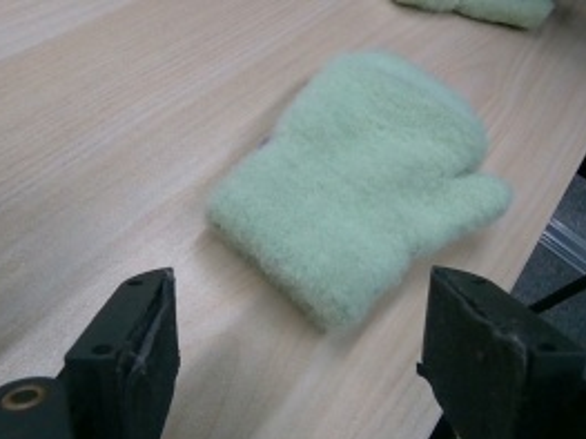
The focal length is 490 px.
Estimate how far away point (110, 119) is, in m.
0.169
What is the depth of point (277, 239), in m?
0.138
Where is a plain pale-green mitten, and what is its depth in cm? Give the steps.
Pixel: (357, 192)
Edge pixels: (284, 116), (433, 250)
Span in the image = sqrt((433 - 284)^2 + (250 - 116)^2) = 200 px
True span ≈ 6.5 cm
Distance = focal length * true span / span in the image = 490 * 6.5 / 200 = 15.9 cm
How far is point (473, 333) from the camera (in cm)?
8.1
